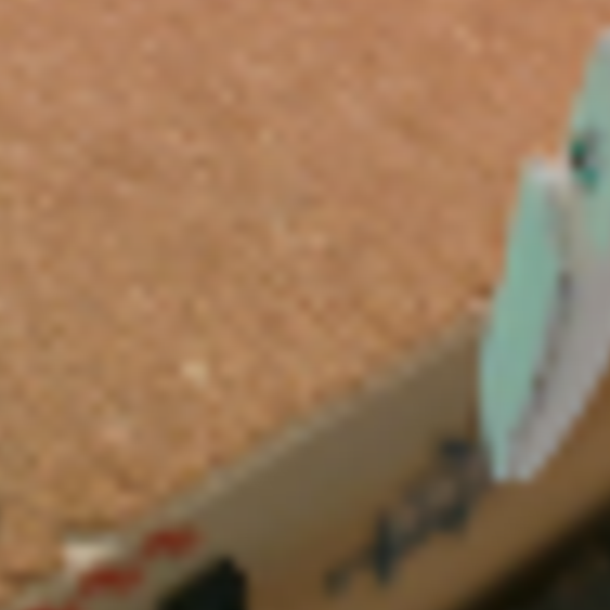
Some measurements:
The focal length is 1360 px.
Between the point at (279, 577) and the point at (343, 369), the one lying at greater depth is the point at (279, 577).
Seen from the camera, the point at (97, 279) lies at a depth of 321 mm.
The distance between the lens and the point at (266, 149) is 354 mm.
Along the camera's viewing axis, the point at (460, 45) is 386 mm out.
